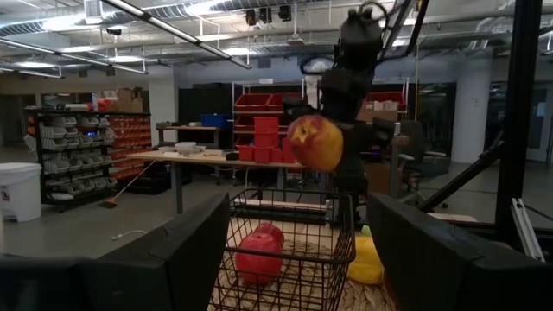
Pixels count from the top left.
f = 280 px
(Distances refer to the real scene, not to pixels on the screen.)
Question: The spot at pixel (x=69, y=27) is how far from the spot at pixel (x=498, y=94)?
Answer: Somewhere around 735.0 centimetres.

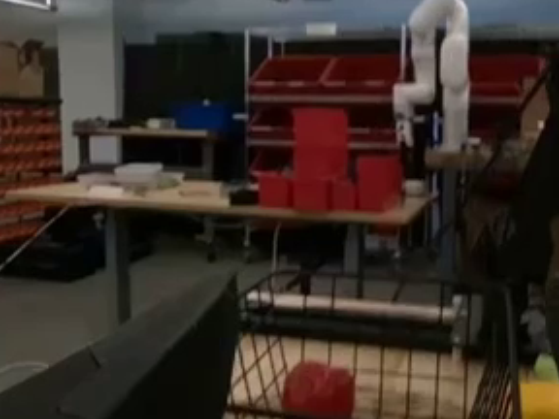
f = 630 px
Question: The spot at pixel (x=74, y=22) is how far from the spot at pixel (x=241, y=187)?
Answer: Somewhere around 367.2 centimetres.

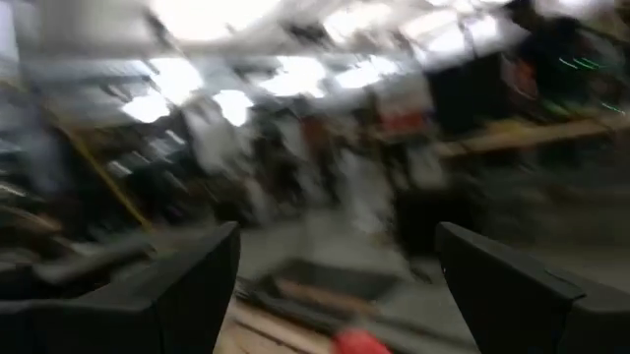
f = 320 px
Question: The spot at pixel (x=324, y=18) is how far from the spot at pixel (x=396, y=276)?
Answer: Somewhere around 341.7 centimetres.

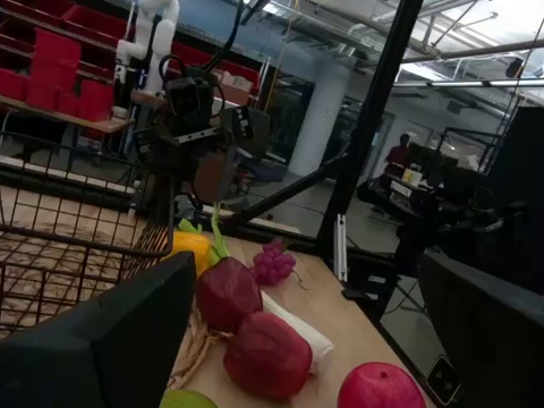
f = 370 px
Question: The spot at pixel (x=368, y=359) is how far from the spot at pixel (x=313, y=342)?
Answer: Somewhere around 12.9 centimetres.

